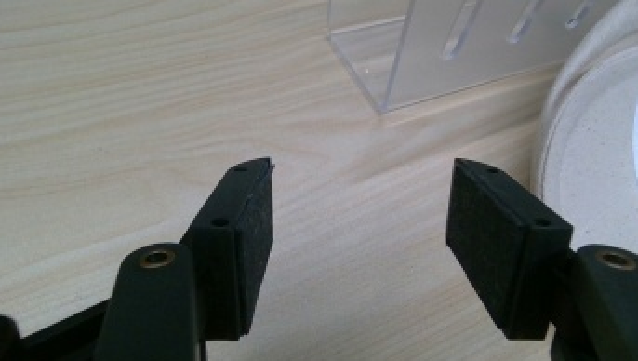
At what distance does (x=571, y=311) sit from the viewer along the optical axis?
0.07 meters

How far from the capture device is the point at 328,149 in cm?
18.3

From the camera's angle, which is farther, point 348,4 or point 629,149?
point 348,4

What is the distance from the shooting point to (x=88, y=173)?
0.548 ft

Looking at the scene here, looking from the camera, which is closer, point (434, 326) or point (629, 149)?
point (434, 326)

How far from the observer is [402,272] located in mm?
152

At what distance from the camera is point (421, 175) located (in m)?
0.18

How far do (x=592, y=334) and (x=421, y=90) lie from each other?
0.15 m

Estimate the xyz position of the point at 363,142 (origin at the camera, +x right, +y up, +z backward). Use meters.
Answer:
(0.021, 0.018, -0.188)

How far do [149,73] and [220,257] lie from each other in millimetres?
159

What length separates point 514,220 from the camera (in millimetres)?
80

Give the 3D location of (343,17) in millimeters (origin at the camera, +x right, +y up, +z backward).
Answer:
(14, 90, -224)

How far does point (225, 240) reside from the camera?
0.241 ft

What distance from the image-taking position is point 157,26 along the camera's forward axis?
0.733 feet

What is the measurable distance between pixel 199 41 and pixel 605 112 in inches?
7.87

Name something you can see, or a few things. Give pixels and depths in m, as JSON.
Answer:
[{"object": "rack", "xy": [460, 32], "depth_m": 0.171}]

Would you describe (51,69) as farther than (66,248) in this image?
Yes

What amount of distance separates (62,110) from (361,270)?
0.15 meters
